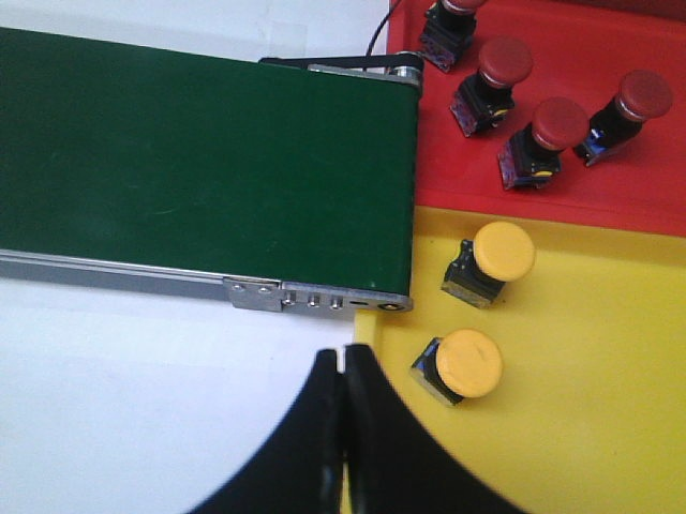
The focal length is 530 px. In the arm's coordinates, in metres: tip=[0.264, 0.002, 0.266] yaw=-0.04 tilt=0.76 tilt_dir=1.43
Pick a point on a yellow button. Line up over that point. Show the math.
Yellow button: at (467, 358)
Where the gripper would land: (316, 441)
Gap right in the picture ≈ 0.081 m
Gap up in the picture ≈ 0.039 m
Picture right, in the arm's axes = (cos(yaw), sin(yaw)) = (cos(-0.04), sin(-0.04)) = (0.999, -0.040)
Picture up, in the arm's axes = (-sin(yaw), cos(yaw)) = (0.040, 0.999)
Move = gap right × picture right + gap up × picture up = 0.081 × (0.999, -0.040) + 0.039 × (0.040, 0.999) = (0.082, 0.036) m
Goal = tip + move = (0.264, 0.002) + (0.082, 0.036) = (0.346, 0.038) m
Length of the move = √(0.082² + 0.036²) = 0.090 m
Lined up to begin with (within 0.02 m)? 0.090 ≥ 0.02, so no
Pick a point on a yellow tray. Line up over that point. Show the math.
Yellow tray: at (577, 433)
Where the gripper would land: (316, 441)
Gap right in the picture ≈ 0.175 m
Gap up in the picture ≈ 0.003 m
Picture right, in the arm's axes = (cos(yaw), sin(yaw)) = (cos(-0.04), sin(-0.04)) = (0.999, -0.040)
Picture up, in the arm's axes = (-sin(yaw), cos(yaw)) = (0.040, 0.999)
Move = gap right × picture right + gap up × picture up = 0.175 × (0.999, -0.040) + 0.003 × (0.040, 0.999) = (0.175, -0.004) m
Goal = tip + move = (0.264, 0.002) + (0.175, -0.004) = (0.439, -0.002) m
Length of the move = √(0.175² + (-0.004)²) = 0.175 m
Lined up to begin with (within 0.02 m)? 0.175 ≥ 0.02, so no
